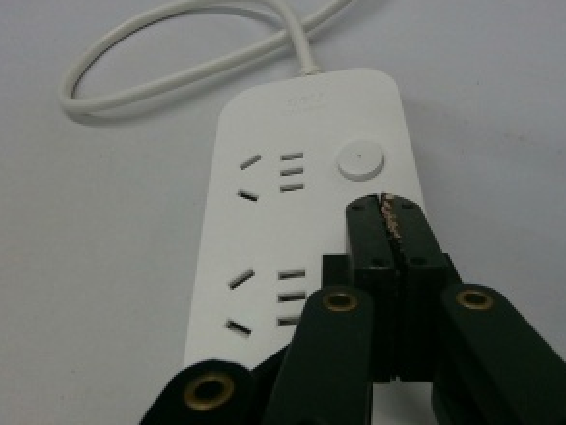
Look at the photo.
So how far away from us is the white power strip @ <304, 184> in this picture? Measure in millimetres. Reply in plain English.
From the lens, the white power strip @ <304, 184> is about 131 millimetres away.

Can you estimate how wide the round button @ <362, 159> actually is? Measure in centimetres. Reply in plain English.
The physical width of the round button @ <362, 159> comes out to 1.4 centimetres.

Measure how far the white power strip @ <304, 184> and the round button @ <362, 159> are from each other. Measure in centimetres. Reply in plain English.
The straight-line distance between the white power strip @ <304, 184> and the round button @ <362, 159> is 2.0 centimetres.

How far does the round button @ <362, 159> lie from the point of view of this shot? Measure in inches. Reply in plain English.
From the lens, the round button @ <362, 159> is about 5.1 inches away.

